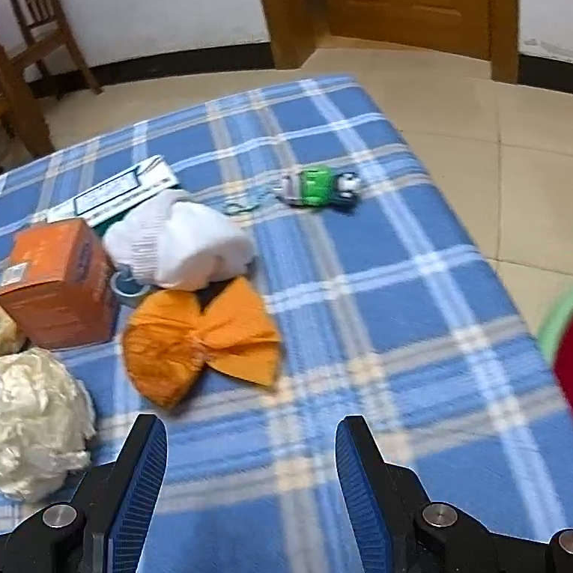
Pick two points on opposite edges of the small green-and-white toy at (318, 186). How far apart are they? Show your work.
Physical span ≈ 4.6 cm
Opposite edges: (279, 185), (362, 188)
Span in pixels = √((362 - 279)² + (188 - 185)²) = 83 px
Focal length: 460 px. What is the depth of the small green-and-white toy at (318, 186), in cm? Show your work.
Distance from the camera = focal length × physical span / span in pixels = 460 × 4.6 / 83 = 25.5 cm
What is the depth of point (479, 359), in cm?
17.4
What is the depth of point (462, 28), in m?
1.497
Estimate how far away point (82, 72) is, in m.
2.021
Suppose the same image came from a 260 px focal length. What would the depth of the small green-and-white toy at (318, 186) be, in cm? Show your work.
Distance from the camera = focal length × physical span / span in pixels = 260 × 4.6 / 83 = 14.4 cm
